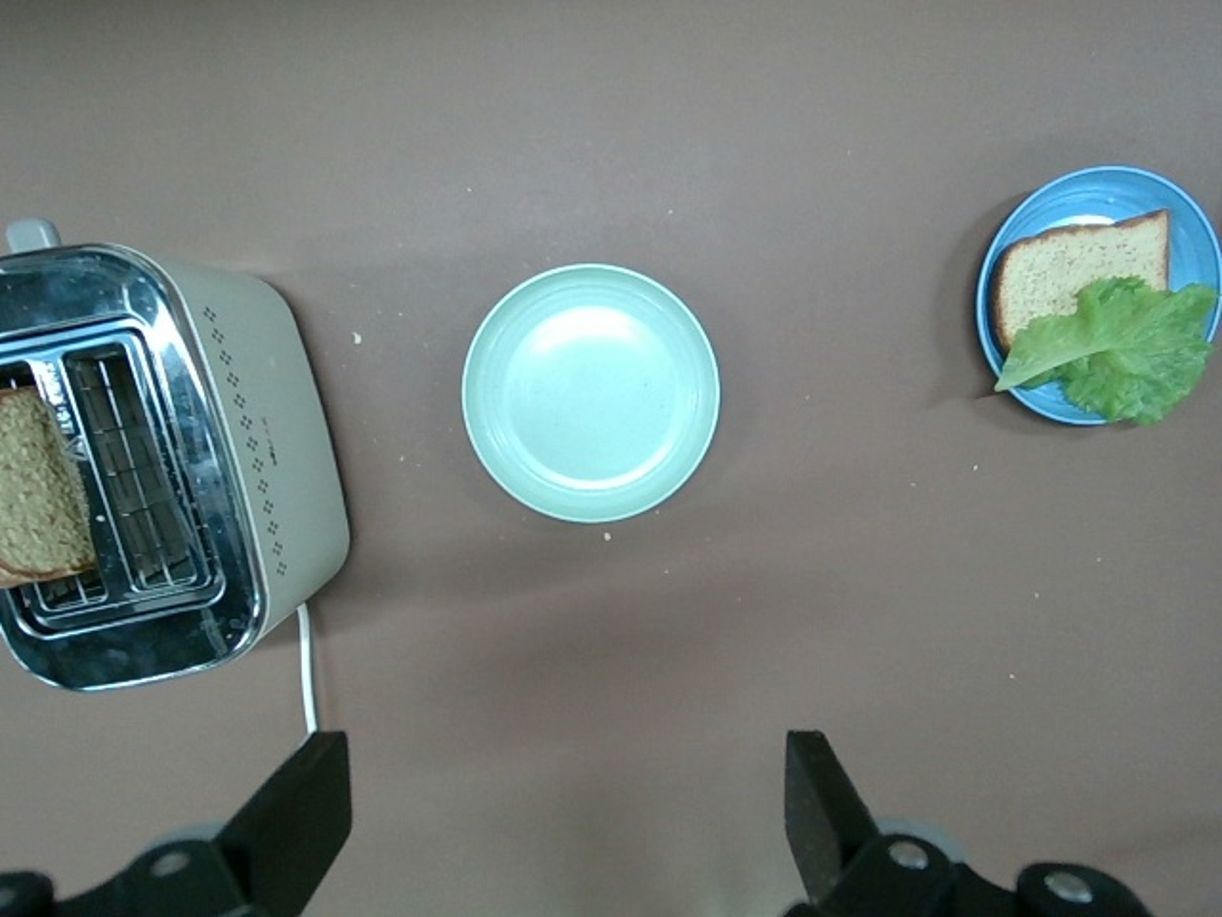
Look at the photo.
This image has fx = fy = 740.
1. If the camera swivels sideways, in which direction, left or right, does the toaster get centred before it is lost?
Left.
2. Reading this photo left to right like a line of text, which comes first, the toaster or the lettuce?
The toaster.
